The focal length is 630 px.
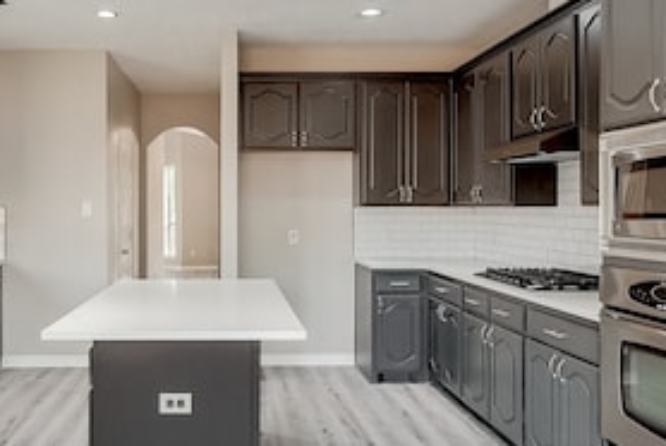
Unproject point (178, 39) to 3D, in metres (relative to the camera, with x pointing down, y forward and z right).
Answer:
(-1.49, 4.84, -1.26)

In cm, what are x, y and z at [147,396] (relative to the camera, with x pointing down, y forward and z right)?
(63, 226, -69)

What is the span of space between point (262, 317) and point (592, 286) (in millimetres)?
2051

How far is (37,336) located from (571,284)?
399cm

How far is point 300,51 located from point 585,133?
2694 mm

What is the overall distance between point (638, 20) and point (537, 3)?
7.10 ft

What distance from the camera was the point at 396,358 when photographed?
4967mm

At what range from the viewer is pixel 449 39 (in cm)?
531

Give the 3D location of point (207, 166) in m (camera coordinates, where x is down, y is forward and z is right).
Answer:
(-1.00, 10.65, -2.24)

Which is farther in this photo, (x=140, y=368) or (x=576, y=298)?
(x=576, y=298)

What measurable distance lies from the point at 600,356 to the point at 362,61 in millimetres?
3424

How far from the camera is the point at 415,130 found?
17.1 feet

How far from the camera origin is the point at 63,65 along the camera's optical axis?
4.92 metres

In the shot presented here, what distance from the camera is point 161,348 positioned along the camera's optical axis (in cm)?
225

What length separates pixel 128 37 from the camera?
4.67 metres

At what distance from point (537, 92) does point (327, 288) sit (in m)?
2.49

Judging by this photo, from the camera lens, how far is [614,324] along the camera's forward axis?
259 centimetres

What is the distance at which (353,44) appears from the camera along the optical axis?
5322 millimetres

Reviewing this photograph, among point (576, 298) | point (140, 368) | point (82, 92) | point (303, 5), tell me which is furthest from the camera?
point (82, 92)

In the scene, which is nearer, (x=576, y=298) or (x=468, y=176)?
(x=576, y=298)

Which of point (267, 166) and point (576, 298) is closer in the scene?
point (576, 298)

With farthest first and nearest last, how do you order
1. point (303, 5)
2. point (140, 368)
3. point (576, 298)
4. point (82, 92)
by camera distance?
point (82, 92) → point (303, 5) → point (576, 298) → point (140, 368)

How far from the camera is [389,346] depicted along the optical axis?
4956 mm
